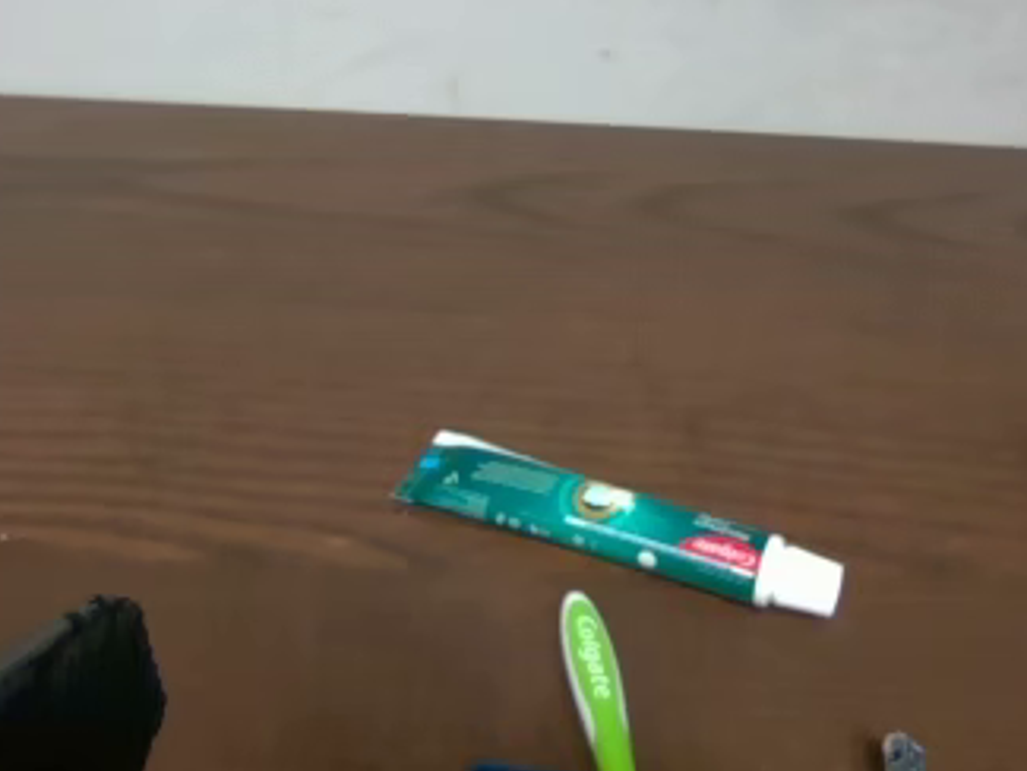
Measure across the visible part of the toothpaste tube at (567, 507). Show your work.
True size ≈ 14.0 cm
Edge pixels: (421, 464), (839, 588)
Size in the image = √((839 − 421)² + (588 − 464)²) = 436 px
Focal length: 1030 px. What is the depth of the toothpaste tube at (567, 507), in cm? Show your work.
Distance from the camera = focal length × true size / size in the image = 1030 × 14.0 / 436 = 33.1 cm
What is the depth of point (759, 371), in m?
0.417
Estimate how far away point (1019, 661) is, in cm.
30.3
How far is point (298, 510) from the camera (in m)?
0.333
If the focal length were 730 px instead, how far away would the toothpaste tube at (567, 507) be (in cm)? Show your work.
Distance from the camera = focal length × true size / size in the image = 730 × 14.0 / 436 = 23.4 cm
